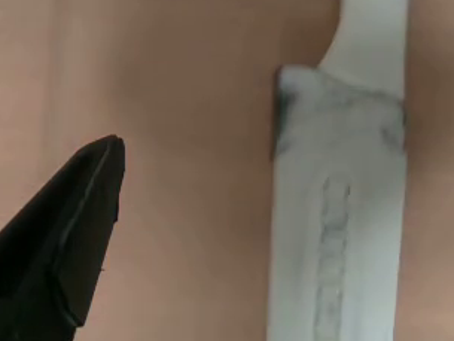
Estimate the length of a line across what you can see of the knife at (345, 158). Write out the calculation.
Physical size ≈ 4.6 cm
Edge pixels: (274, 155), (406, 162)
Size in the image = sqrt((406 - 274)^2 + (162 - 155)^2) = 132 px
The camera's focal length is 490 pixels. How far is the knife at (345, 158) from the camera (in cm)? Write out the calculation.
Distance = focal length * physical size / size in the image = 490 * 4.6 / 132 = 17.1 cm
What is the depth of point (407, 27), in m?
0.176
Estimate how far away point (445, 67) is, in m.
0.177
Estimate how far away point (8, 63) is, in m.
0.181
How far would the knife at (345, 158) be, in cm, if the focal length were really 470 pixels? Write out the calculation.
Distance = focal length * physical size / size in the image = 470 * 4.6 / 132 = 16.4 cm
